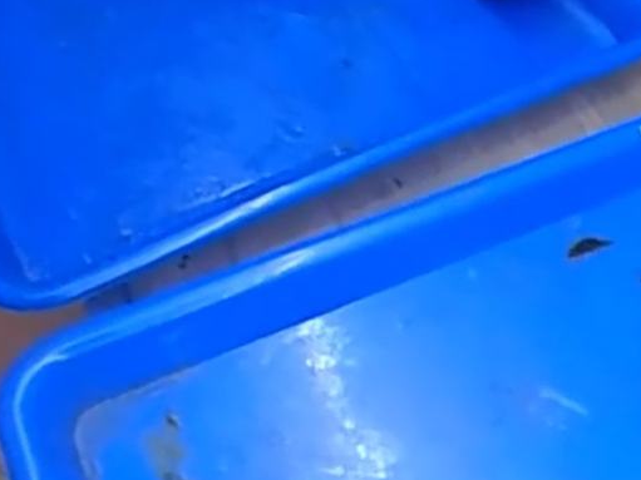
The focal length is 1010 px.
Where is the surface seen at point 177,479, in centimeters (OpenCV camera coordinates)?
(-5.0, 8.4, 37.0)

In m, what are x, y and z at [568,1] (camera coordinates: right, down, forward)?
(0.126, -0.121, 0.495)

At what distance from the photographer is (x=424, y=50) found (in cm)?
48.6

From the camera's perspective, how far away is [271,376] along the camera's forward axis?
15.53 inches

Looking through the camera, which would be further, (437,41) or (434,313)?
(437,41)

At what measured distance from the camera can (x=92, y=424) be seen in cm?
37.9

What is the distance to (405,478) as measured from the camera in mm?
373

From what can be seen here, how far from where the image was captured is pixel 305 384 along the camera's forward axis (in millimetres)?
392

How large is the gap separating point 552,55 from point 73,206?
0.231m

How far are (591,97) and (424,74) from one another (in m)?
0.082

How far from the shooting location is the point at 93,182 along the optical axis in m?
0.441

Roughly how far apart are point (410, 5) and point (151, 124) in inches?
5.79

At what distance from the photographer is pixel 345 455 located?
37.7 centimetres

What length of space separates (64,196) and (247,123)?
8.5 centimetres

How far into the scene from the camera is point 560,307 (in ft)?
1.357

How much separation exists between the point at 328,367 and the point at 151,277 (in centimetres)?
7.6

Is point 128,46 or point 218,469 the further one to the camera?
point 128,46

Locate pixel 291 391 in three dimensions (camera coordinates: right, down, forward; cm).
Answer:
(-1.0, 5.7, 39.0)

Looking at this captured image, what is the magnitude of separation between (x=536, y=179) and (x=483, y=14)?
0.120 metres

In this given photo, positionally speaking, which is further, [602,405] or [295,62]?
[295,62]

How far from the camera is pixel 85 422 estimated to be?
37.9cm
